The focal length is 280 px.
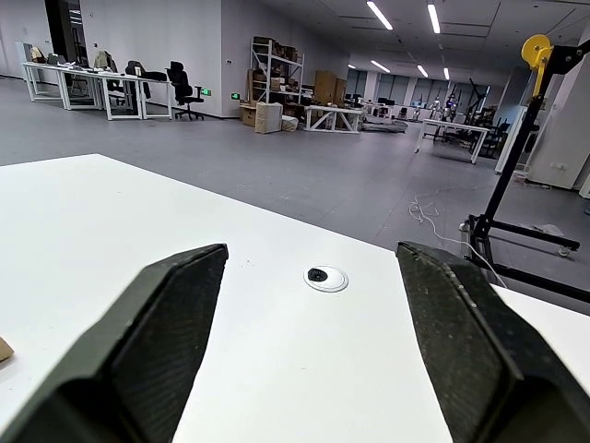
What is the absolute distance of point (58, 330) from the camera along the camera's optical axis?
0.795 ft

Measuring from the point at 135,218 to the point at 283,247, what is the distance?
241 mm

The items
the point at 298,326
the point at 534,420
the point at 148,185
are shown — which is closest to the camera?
the point at 534,420

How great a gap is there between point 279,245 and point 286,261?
4.3 cm

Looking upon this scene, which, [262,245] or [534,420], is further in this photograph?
[262,245]

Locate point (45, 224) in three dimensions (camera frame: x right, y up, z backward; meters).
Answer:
(-0.367, 0.014, -0.392)

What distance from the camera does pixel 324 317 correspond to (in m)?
0.295

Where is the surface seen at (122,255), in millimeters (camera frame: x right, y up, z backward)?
(-231, -26, -350)

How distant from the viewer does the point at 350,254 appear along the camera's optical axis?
0.415 metres

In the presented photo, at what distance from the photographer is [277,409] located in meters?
0.207

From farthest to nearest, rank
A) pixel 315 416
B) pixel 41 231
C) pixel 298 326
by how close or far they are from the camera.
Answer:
pixel 41 231 → pixel 298 326 → pixel 315 416

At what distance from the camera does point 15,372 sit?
0.204 m

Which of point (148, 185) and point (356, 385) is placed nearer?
point (356, 385)

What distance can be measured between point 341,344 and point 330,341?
11 mm

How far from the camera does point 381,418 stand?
0.689ft

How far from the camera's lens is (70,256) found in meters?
0.336

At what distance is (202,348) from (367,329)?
0.234 metres

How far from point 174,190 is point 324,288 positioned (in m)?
0.393

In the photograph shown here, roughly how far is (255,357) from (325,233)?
0.259m

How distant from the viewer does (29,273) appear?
0.302 metres

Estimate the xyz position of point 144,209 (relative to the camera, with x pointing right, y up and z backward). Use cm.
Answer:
(-27.2, 4.1, -46.7)

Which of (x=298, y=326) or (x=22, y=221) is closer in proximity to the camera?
(x=298, y=326)

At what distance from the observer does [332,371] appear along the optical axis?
0.240 meters
